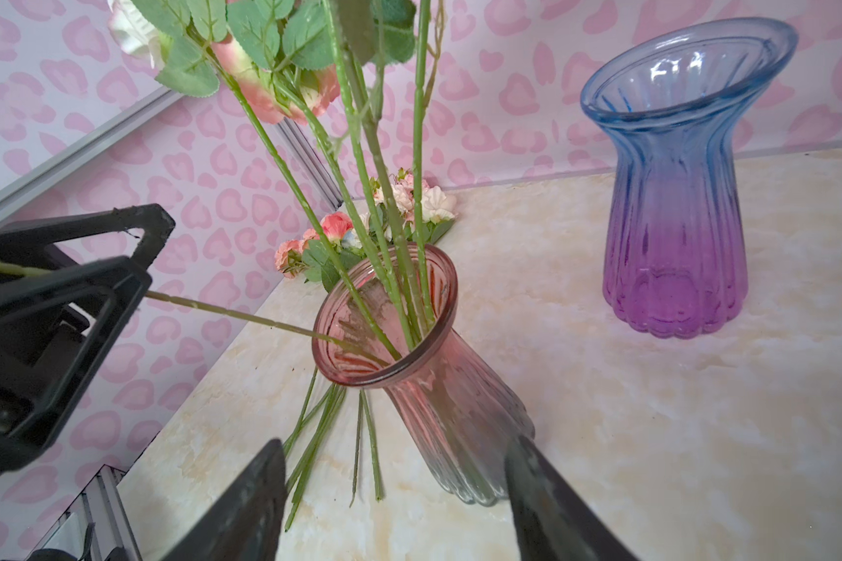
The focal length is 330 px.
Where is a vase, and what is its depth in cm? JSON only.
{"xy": [463, 414], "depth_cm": 22.8}
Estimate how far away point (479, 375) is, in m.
0.241
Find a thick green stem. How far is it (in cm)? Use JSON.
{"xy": [421, 31], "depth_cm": 15.9}
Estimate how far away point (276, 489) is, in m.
0.086
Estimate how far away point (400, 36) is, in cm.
16.5
